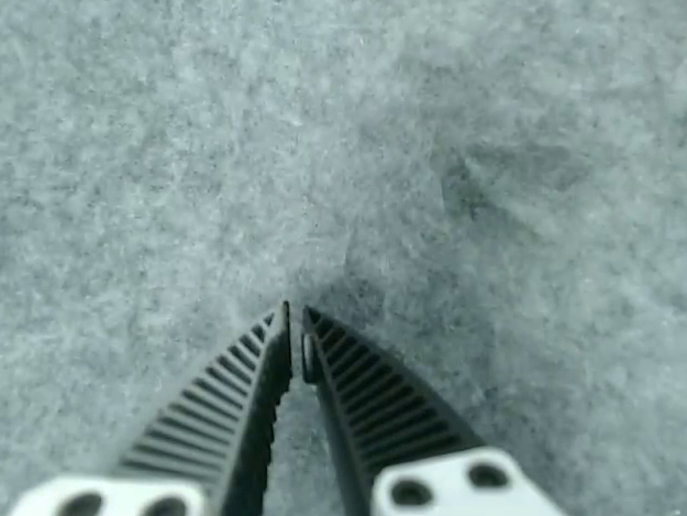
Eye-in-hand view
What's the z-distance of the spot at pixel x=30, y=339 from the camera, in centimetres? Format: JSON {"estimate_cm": 13.2}
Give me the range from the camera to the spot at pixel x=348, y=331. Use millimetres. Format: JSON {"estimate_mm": 114}
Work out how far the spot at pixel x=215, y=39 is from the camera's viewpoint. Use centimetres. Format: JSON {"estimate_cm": 14.7}
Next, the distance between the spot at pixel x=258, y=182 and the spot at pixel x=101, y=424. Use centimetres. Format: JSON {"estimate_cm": 7.8}
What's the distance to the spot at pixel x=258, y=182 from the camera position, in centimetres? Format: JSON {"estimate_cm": 14.6}
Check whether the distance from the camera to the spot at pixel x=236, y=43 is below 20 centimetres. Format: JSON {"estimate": true}
